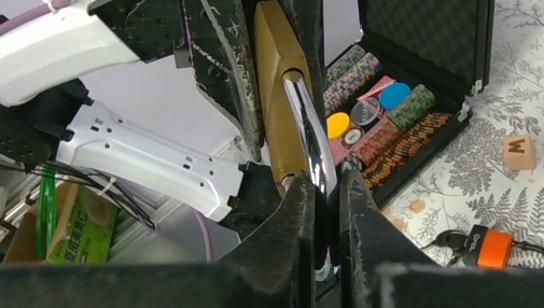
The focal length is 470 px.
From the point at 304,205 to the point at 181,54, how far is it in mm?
159

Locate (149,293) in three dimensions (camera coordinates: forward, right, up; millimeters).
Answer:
(35, -9, -10)

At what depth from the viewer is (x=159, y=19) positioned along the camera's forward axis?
1.078ft

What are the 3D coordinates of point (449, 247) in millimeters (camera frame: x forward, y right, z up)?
(519, 203, -107)

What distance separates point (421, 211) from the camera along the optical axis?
22.51 inches

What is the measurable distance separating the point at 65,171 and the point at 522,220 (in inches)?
28.44

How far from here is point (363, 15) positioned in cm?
78.0

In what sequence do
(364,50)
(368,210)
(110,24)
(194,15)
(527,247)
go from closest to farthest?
(368,210)
(194,15)
(110,24)
(527,247)
(364,50)

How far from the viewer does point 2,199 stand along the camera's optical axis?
136.6cm

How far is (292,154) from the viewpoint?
181 millimetres

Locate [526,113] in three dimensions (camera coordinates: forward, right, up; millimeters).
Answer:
(551, 321, 50)

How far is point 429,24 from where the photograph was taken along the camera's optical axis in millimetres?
621

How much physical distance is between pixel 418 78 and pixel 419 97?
0.051 metres

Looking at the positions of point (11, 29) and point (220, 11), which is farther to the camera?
point (11, 29)

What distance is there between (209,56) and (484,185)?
431mm

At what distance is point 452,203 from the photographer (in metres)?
0.551

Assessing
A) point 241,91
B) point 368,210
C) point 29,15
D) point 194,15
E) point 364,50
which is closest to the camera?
point 368,210

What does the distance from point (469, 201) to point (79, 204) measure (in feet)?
2.342

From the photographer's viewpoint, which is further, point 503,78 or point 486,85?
point 503,78

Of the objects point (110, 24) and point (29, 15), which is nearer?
point (110, 24)

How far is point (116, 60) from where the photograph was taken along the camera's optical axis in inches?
15.35

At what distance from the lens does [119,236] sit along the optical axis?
969 millimetres

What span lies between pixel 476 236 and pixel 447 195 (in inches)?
3.33
